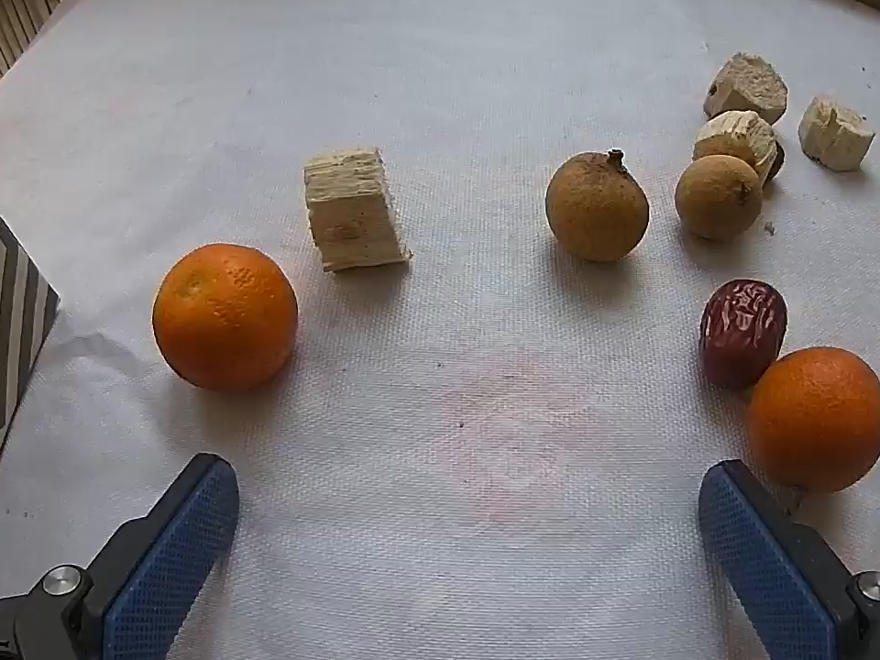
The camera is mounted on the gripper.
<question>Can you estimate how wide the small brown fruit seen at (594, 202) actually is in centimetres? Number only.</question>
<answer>2.5</answer>
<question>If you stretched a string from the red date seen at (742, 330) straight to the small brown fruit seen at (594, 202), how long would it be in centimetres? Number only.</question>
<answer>4.6</answer>
